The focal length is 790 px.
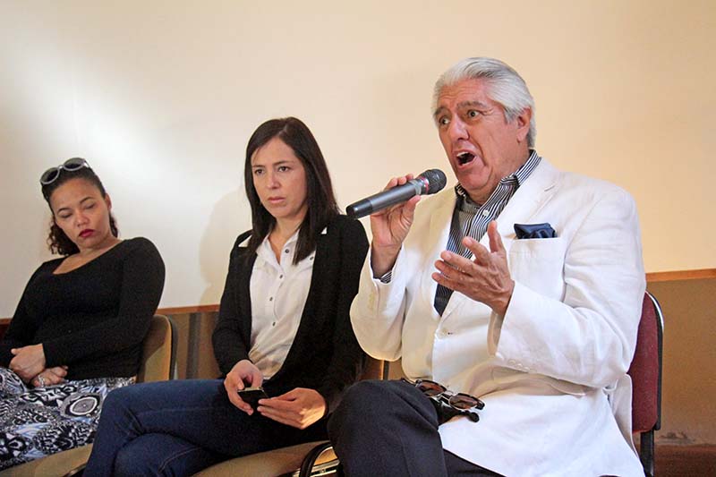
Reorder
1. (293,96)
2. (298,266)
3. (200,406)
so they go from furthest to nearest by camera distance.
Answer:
(293,96)
(298,266)
(200,406)

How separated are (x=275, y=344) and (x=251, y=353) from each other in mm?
81

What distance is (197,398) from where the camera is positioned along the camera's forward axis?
6.01ft

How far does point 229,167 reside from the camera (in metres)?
2.90

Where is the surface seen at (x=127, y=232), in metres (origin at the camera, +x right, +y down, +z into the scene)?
(-0.88, -0.02, 3.02)

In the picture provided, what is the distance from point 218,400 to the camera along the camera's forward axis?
6.03 ft

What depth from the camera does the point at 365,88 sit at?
266cm

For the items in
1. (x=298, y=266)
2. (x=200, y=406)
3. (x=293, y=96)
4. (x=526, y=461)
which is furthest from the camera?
(x=293, y=96)

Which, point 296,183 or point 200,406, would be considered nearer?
point 200,406

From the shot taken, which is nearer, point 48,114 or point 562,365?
point 562,365

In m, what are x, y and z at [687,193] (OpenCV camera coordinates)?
(0.92, -0.12, 2.20)

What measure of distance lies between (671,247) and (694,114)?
37cm

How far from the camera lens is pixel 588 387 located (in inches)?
58.6

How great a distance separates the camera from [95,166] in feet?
10.0

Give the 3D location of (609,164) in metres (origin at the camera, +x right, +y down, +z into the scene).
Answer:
(0.73, -0.21, 2.29)

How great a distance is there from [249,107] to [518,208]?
1.47 metres

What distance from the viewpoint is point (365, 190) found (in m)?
2.64

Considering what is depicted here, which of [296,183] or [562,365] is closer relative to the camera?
[562,365]

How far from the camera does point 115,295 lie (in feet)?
8.07

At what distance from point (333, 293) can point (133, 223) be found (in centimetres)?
127

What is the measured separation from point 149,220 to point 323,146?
778 mm

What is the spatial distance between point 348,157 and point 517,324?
4.55 ft

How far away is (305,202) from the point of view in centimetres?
224
